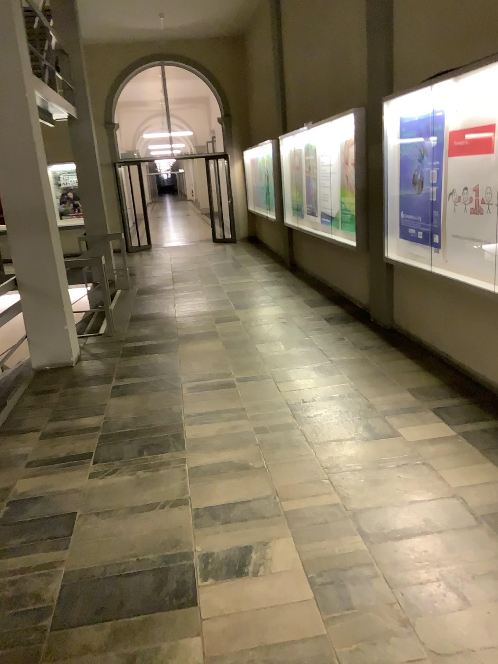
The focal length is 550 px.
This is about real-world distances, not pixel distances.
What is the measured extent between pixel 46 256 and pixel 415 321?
134 inches

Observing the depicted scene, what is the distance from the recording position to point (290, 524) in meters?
2.62

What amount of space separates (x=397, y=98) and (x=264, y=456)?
329cm

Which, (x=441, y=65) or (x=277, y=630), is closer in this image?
(x=277, y=630)

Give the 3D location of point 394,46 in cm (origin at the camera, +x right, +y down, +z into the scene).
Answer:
(131, -248, 489)

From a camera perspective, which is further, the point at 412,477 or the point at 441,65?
the point at 441,65

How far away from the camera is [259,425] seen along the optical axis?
3693 millimetres

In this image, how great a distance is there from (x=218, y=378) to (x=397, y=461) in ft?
6.10

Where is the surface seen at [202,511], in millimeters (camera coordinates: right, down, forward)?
(-231, 945, 2785)

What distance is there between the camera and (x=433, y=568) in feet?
7.40

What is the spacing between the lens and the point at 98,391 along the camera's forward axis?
4508 mm

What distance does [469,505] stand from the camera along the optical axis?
2646 millimetres

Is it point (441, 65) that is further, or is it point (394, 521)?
point (441, 65)

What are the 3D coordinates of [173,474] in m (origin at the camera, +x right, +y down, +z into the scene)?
(-0.43, 0.86, 3.16)

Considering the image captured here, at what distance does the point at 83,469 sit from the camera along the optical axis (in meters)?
3.29

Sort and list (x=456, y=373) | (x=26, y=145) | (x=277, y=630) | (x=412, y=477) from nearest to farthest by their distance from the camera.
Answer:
(x=277, y=630)
(x=412, y=477)
(x=456, y=373)
(x=26, y=145)

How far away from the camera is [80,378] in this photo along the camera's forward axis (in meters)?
4.82

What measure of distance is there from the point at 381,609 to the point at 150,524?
3.87 ft

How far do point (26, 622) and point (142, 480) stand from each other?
1.05 m

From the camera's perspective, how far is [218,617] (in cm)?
209

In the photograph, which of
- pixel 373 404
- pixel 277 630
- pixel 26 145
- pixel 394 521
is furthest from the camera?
pixel 26 145

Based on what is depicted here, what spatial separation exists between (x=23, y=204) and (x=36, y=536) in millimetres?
3200

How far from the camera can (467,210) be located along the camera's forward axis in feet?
12.9
